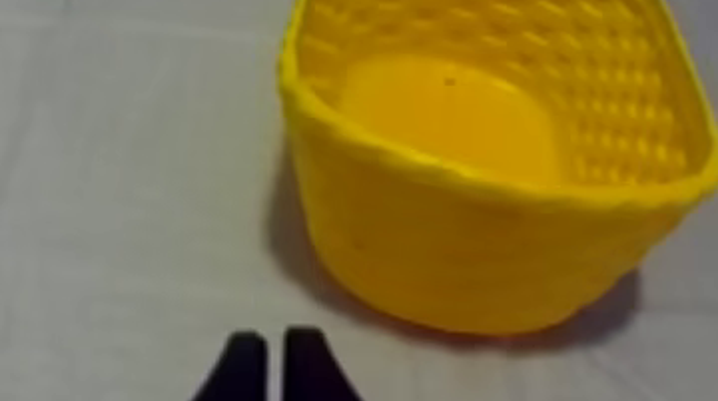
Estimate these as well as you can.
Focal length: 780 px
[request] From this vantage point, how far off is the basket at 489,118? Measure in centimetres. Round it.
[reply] 43 cm
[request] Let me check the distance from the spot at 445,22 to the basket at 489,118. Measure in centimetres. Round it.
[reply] 6 cm
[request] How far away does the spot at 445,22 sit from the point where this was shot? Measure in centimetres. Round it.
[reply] 44 cm
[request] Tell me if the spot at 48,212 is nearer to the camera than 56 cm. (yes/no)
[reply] yes
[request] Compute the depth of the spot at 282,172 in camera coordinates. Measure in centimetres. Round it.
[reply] 37 cm
